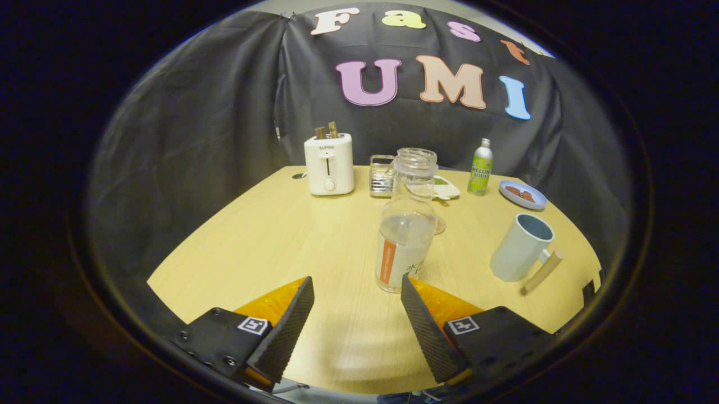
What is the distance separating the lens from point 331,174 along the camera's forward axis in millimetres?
458

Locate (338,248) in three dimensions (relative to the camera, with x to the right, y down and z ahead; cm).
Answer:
(-4.4, 7.8, 31.3)

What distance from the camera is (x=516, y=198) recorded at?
0.43 metres

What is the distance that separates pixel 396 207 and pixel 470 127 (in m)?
0.85

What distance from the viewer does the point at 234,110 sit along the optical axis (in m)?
0.51

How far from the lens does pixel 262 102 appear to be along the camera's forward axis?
63.2cm

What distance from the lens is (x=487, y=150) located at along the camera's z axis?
417 mm

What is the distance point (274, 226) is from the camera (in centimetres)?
37.5

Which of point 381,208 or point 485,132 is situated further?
point 485,132

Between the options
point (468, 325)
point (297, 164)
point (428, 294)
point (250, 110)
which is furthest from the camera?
point (297, 164)

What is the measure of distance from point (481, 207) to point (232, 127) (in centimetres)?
94.9

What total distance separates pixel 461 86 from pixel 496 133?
1.050 feet

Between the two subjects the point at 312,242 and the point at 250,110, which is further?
the point at 250,110

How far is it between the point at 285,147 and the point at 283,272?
842 millimetres

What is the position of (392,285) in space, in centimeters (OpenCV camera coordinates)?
(3.6, 11.1, 21.3)

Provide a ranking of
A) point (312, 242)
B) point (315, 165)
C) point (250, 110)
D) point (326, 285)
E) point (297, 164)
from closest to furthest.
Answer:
point (326, 285) < point (312, 242) < point (315, 165) < point (250, 110) < point (297, 164)

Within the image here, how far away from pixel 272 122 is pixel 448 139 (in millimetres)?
872

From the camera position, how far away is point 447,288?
0.738 ft

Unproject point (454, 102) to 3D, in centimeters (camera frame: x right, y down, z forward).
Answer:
(42.7, -57.4, 64.7)

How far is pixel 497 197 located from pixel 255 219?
70.9 cm

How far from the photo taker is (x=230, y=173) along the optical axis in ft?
1.94

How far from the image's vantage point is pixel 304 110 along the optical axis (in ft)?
2.51

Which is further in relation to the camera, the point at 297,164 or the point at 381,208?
the point at 297,164
